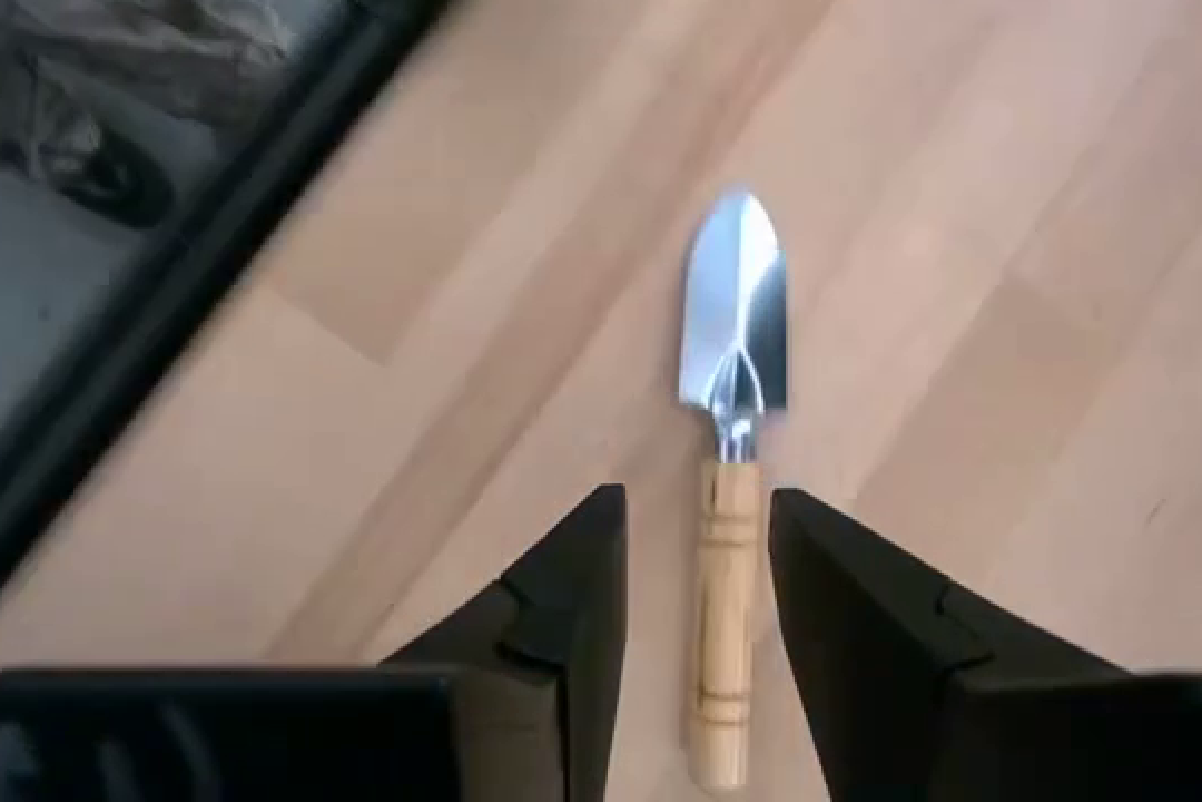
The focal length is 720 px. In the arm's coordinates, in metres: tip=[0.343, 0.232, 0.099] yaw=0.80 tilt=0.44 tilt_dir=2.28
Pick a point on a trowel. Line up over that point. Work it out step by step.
Trowel: pixel (731, 513)
Spot straight below the gripper: (660, 489)
Offset right in the picture ≈ 0.021 m
Offset up in the picture ≈ -0.007 m
Picture right, in the arm's axes = (cos(yaw), sin(yaw)) = (cos(0.80), sin(0.80)) = (0.697, 0.717)
Picture up, in the arm's axes = (-sin(yaw), cos(yaw)) = (-0.717, 0.697)
Move = offset right × picture right + offset up × picture up = 0.021 × (0.697, 0.717) + (-0.007) × (-0.717, 0.697) = (0.020, 0.010) m
Goal = tip + move = (0.343, 0.232) + (0.020, 0.010) = (0.363, 0.242) m
Distance to move = √(0.020² + 0.010²) = 0.022 m
Already lined up (within 0.02 m)? 0.022 ≥ 0.02, so no
